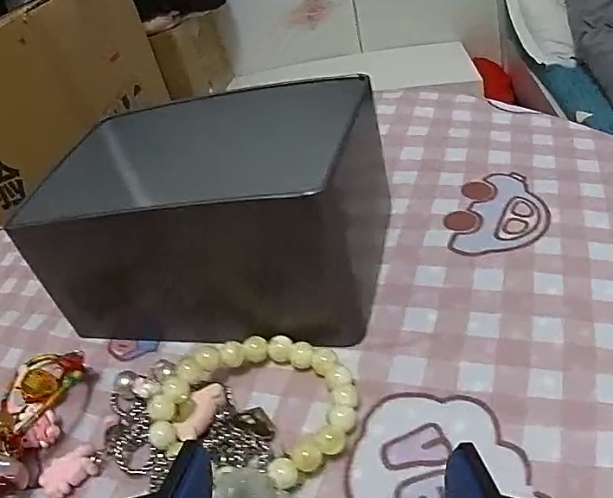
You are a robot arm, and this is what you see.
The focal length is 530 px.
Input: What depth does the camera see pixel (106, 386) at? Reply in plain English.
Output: The distance between the lens and pixel (106, 386) is 8.2 in.
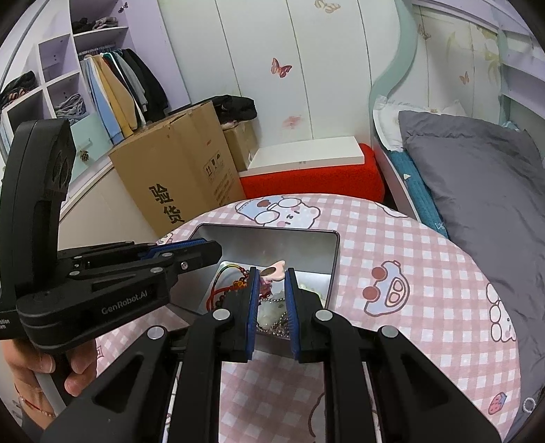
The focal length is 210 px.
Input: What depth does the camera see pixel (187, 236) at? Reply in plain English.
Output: The distance between the lens and pixel (187, 236) is 12.4 in.
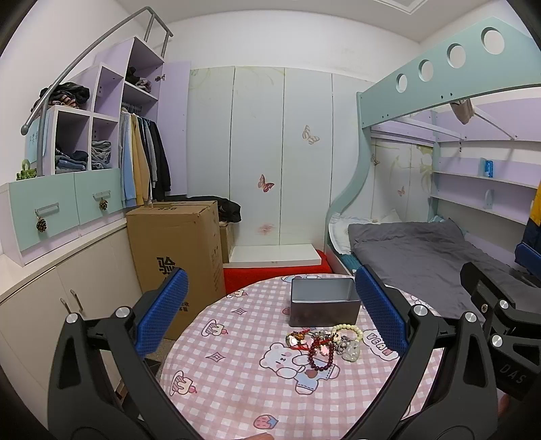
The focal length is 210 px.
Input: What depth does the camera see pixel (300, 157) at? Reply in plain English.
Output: The distance between the lens and pixel (300, 157) is 61.0 in.
